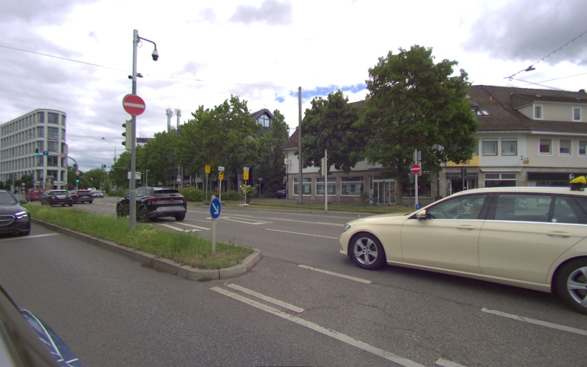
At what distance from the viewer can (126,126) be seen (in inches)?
351

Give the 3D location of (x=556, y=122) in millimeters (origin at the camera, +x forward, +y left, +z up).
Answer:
(27820, -24406, 5352)

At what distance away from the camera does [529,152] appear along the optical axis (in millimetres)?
27108

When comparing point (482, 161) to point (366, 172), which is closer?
point (482, 161)

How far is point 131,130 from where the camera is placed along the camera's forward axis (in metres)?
8.83

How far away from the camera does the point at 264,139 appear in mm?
41345

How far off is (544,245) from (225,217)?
1411 centimetres

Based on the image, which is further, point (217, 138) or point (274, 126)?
point (274, 126)

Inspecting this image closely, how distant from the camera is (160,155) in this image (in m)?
64.3

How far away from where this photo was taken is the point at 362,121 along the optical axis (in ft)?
72.0

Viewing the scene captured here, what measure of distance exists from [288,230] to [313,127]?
15927mm

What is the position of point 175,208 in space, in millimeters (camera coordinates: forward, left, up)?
(11703, 4334, -984)

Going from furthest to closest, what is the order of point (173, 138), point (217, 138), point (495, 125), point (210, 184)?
point (173, 138), point (210, 184), point (217, 138), point (495, 125)

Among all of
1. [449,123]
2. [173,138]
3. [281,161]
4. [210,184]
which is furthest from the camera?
[173,138]

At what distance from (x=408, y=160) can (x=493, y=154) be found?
40.1 ft

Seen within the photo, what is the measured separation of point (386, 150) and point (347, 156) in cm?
371

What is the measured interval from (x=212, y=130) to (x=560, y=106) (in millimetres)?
38167

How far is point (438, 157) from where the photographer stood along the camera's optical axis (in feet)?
73.0

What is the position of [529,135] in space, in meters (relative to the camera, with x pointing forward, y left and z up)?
(27.17, -21.43, 4.06)

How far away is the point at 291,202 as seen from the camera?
117ft

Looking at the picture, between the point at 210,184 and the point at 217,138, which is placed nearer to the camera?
the point at 217,138

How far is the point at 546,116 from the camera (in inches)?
1110

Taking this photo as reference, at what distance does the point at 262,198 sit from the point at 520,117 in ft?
99.0
